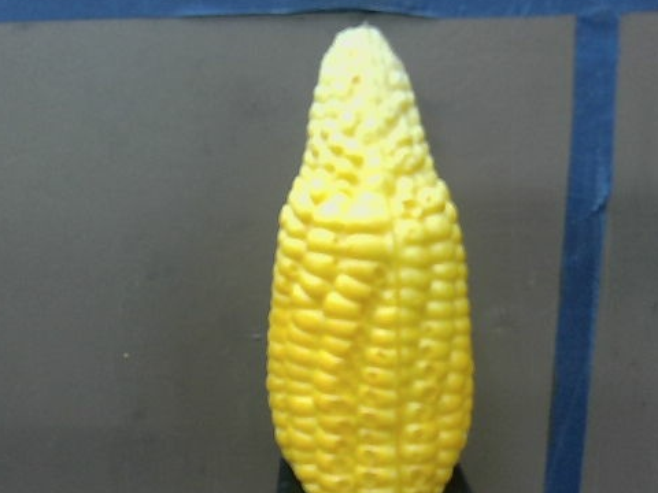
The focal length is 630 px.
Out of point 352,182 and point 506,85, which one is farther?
point 506,85

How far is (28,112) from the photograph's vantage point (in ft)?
0.560

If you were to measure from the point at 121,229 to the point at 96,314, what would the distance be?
0.087ft

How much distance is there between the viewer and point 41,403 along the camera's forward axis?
0.187 m

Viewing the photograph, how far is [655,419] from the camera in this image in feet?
0.567

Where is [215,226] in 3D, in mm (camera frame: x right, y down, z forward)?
(-31, -5, 172)

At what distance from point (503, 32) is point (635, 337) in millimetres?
87

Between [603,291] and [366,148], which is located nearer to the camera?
[366,148]

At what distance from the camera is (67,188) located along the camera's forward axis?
0.174 meters

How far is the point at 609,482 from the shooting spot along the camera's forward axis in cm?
17.7

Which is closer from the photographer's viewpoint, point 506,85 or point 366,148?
point 366,148

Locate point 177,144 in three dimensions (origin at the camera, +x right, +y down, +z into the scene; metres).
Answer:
(-0.040, -0.027, 0.169)

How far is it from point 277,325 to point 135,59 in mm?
84

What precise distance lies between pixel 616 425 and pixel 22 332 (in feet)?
0.558

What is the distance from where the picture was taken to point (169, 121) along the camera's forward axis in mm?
168

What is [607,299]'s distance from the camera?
0.168 metres

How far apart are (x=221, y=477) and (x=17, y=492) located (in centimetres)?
6.6

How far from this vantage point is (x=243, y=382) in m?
0.180

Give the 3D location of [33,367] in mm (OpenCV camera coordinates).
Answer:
(-87, 36, 185)

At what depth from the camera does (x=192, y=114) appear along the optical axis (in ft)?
0.548

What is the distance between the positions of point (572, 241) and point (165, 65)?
0.378 feet
